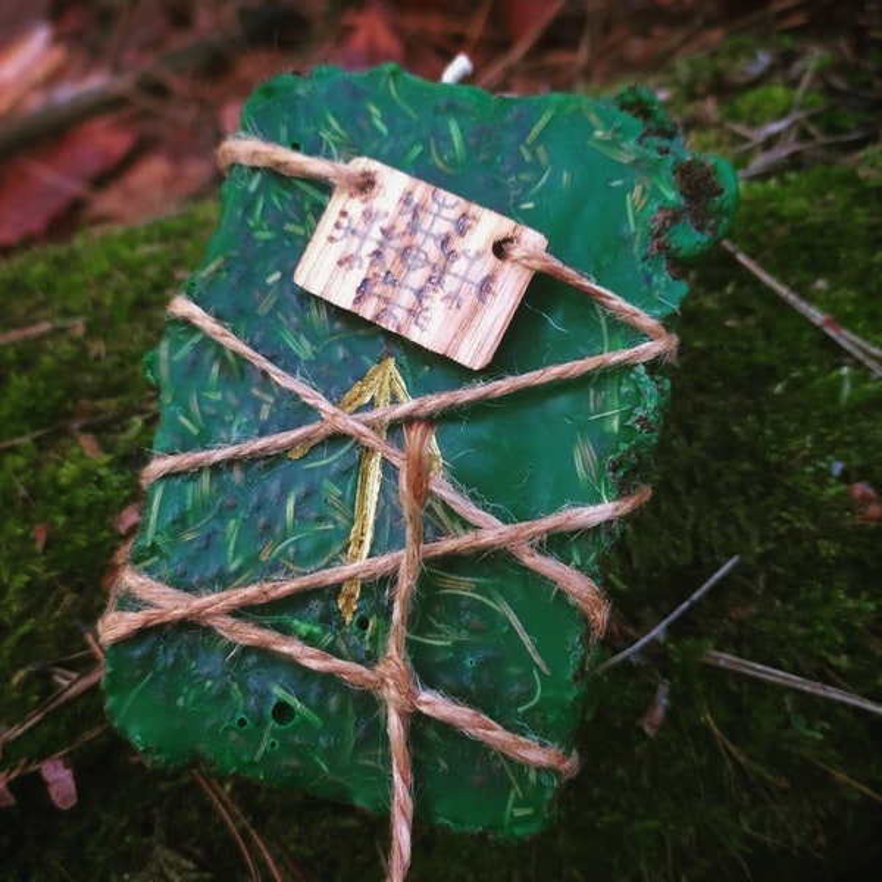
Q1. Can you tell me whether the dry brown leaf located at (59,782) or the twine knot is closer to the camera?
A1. The twine knot

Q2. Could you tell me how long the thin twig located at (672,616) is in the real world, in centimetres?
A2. ~3.5 cm

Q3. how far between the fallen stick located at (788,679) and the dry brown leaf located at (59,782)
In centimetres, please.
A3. ~13.4 cm

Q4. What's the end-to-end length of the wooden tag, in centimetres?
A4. ~3.6 cm

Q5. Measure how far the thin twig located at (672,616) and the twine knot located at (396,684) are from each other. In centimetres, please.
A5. ~6.6 cm

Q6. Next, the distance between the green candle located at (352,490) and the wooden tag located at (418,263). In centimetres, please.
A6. ~4.0 cm

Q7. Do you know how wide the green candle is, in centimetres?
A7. ~8.2 cm

